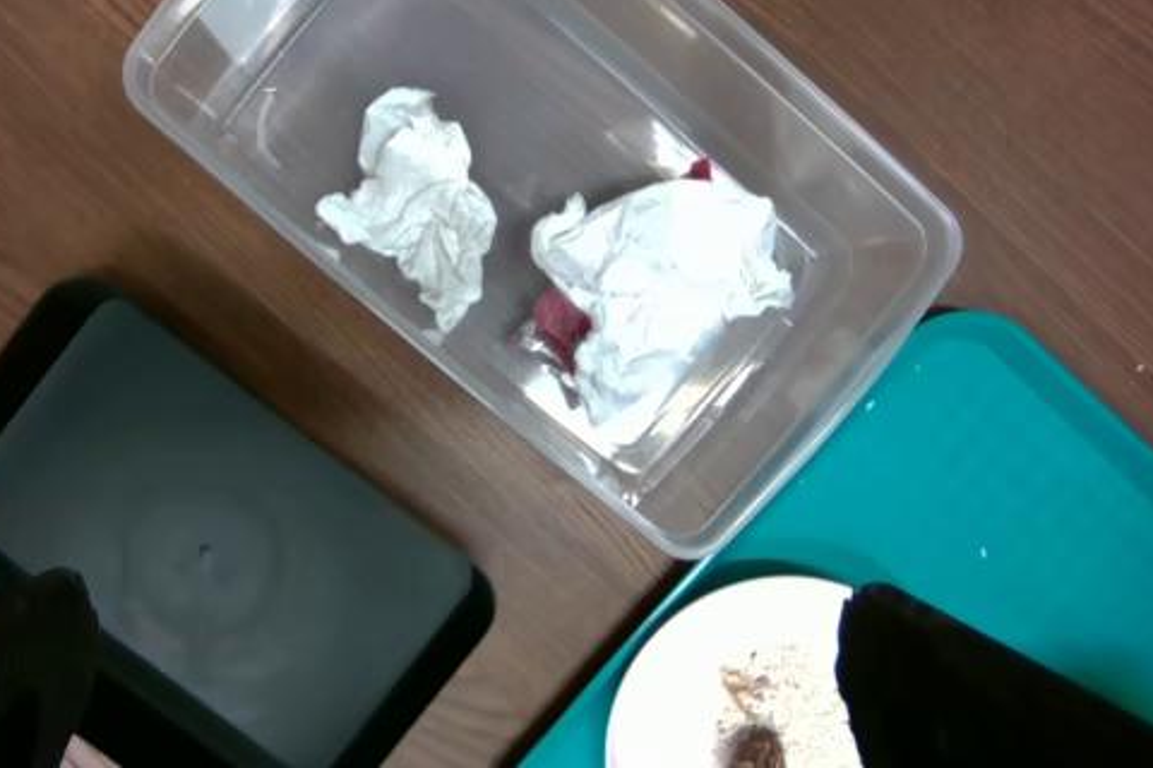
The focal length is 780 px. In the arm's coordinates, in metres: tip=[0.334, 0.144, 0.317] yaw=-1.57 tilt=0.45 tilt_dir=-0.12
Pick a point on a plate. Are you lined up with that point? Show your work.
Plate: at (760, 615)
Going straight down, the gripper lands at: (434, 394)
Offset right in the image ≈ 0.174 m
Offset up in the image ≈ -0.118 m
Image right, in the arm's axes = (cos(yaw), sin(yaw)) = (cos(-1.57), sin(-1.57)) = (0.001, -1.000)
Image up, in the arm's axes = (-sin(yaw), cos(yaw)) = (1.000, 0.001)
Move = offset right * image right + offset up * image up = 0.174 * (0.001, -1.000) + (-0.118) * (1.000, 0.001) = (-0.118, -0.174) m
Goal = tip + move = (0.334, 0.144) + (-0.118, -0.174) = (0.216, -0.030) m
Length of the move = sqrt((-0.118)^2 + (-0.174)^2) = 0.210 m
Lined up (within 0.02 m)? 0.210 >= 0.02, so no
